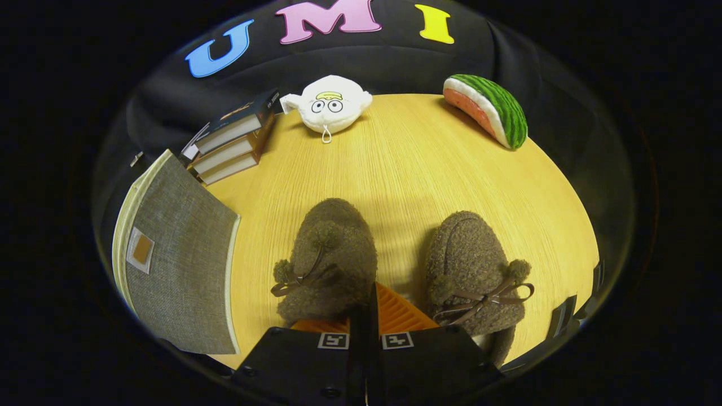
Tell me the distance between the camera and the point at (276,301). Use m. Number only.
0.18
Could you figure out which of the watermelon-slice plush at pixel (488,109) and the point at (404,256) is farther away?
watermelon-slice plush at pixel (488,109)
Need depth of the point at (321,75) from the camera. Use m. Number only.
0.48
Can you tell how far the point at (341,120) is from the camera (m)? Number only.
0.32
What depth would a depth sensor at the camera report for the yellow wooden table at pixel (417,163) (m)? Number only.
0.28
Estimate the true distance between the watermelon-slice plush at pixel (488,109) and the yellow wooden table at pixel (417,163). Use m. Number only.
0.22
